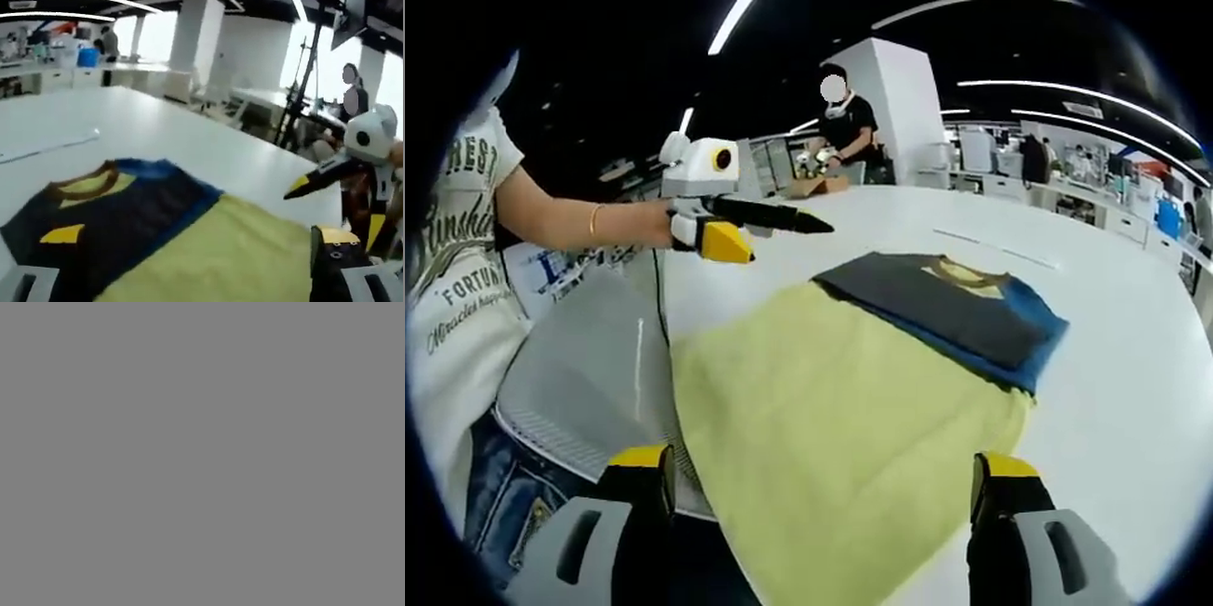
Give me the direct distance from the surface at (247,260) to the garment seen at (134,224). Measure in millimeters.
158 millimetres.
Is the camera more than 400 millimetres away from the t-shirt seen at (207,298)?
No.
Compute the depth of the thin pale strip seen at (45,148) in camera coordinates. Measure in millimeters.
343 millimetres.
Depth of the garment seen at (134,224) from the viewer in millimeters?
242 millimetres.
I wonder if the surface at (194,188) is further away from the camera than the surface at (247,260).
Yes.
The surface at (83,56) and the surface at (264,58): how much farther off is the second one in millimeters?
2109 millimetres.
